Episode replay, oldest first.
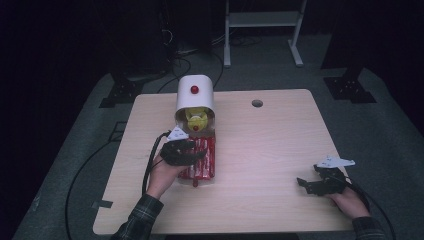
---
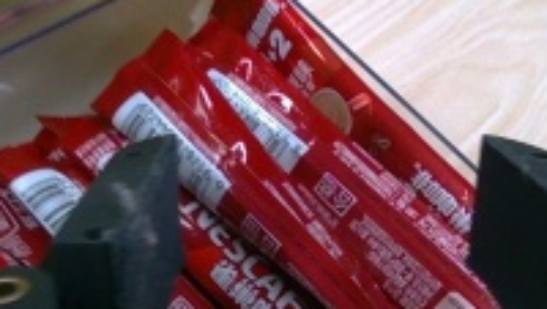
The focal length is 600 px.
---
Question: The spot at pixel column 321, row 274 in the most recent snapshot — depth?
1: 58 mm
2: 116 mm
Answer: 2

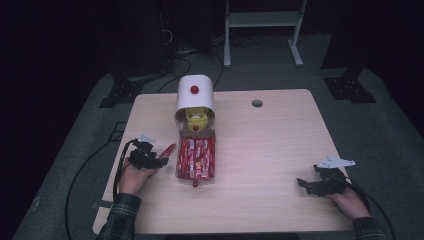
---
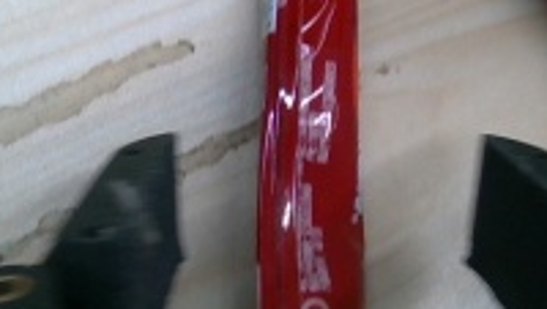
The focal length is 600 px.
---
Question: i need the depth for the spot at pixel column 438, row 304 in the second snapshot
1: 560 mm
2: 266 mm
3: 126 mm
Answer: 3

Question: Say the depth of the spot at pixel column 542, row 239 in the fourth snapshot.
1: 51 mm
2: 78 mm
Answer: 2

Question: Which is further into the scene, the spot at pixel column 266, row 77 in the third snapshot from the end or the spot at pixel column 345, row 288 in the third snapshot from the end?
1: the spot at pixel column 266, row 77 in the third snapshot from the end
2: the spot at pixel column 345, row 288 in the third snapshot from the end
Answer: 1

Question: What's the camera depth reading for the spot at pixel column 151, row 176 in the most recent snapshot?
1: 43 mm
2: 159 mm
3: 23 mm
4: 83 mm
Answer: 4

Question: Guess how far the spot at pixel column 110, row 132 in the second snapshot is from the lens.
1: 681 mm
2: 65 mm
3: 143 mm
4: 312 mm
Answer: 3

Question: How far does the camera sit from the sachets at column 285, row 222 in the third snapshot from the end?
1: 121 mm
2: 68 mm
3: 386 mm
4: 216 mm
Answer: 1

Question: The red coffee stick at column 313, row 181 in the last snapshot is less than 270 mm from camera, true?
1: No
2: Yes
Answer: 2

